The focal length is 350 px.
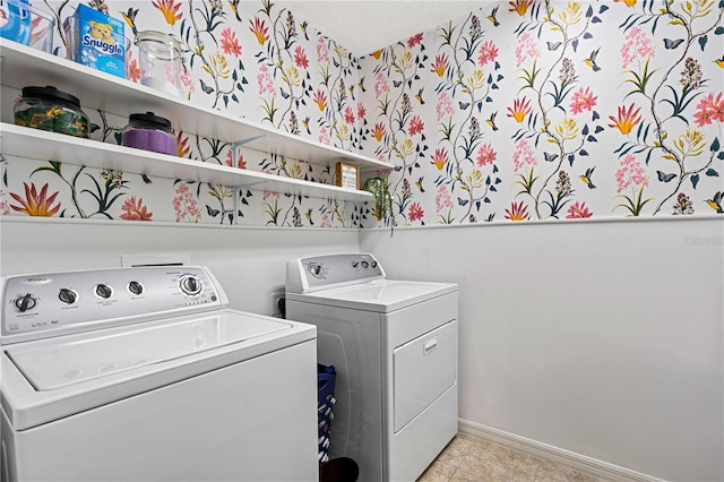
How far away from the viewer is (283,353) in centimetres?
101

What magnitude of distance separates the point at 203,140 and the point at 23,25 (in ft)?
2.29

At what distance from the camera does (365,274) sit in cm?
216

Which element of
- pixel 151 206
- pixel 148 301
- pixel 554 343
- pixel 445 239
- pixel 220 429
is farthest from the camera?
pixel 445 239

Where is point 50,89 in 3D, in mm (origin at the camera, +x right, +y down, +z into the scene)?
(-916, -444, 1029)

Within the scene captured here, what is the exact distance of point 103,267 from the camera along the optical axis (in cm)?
129

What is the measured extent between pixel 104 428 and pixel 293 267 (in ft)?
3.68

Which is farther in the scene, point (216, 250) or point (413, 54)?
point (413, 54)

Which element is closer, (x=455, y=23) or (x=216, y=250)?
(x=216, y=250)

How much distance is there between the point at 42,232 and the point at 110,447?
2.83ft

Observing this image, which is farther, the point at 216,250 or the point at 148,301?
the point at 216,250

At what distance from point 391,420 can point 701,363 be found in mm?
1332

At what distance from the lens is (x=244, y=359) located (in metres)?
0.91

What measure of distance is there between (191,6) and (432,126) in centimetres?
140

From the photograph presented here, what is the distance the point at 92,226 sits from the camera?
1.27 metres

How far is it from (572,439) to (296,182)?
1.88 metres

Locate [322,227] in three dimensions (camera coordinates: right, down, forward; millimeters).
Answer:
(-250, -83, 2242)

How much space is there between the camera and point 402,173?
2352 mm

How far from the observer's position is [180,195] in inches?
61.1

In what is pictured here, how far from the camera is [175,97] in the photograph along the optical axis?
1237 millimetres

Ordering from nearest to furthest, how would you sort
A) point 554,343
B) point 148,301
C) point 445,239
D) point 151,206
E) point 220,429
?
1. point 220,429
2. point 148,301
3. point 151,206
4. point 554,343
5. point 445,239

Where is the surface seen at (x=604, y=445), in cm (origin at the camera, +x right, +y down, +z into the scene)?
(117, 98, 168)

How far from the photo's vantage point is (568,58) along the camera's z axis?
5.74 ft
